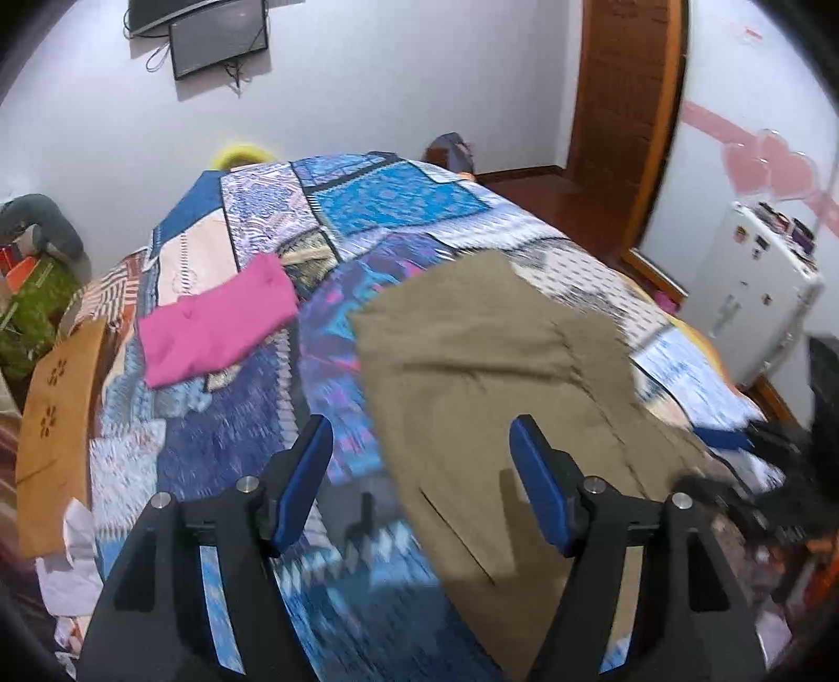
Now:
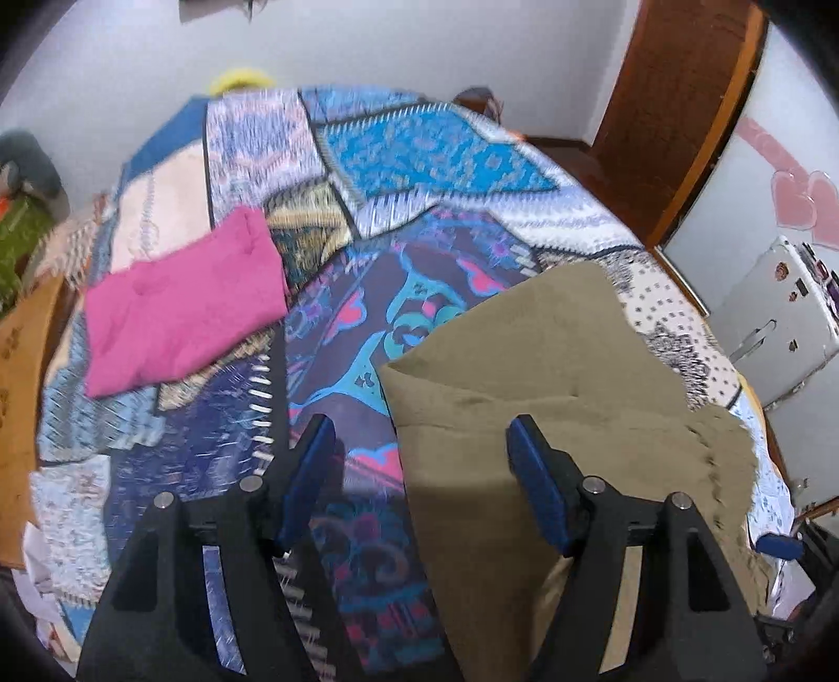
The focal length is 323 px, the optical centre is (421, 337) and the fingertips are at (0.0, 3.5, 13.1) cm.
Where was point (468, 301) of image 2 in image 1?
[401, 280]
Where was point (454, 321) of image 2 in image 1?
[390, 290]
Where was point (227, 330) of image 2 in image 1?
[256, 332]
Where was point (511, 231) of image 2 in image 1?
[442, 241]
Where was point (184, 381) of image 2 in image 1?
[226, 369]
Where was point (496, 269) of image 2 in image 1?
[425, 264]
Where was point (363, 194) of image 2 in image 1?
[344, 235]
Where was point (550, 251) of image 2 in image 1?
[471, 249]
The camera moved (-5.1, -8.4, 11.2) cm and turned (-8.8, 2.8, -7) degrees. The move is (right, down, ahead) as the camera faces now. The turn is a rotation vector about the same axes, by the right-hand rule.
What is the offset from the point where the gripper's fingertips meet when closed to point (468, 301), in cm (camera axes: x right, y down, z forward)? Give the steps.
Match in image 1: (401, 280)
Lens distortion: small
Without the rotation = (401, 280) rotated by (8.8, -2.8, 7) degrees = (395, 224)
Shift in y = 224 − 301 = -77 px
Pixels from centre = 224 − 337 = -113 px
Depth = (focal length × move down − pixels from centre × move ahead) / shift = (323 × (-8.4) − (-113) × 11.2) / (-77) = (-2713.2 − (-1265.6)) / (-77) = -1447.6 / (-77) = 18.8 cm
Right of the camera = (x − centre x) × depth / focal length = (468 − 421) × 18.8 / 323 = 2.7 cm
Down from the camera = (y − centre y) × depth / focal length = (301 − 337) × 18.8 / 323 = -2.1 cm
Offset = (right, down, depth) − fingertips = (2.7, -2.1, 18.8) − (0.0, 3.5, 13.1) = (2.7, -5.6, 5.7) cm
Would the fingertips close on that exact spot? no
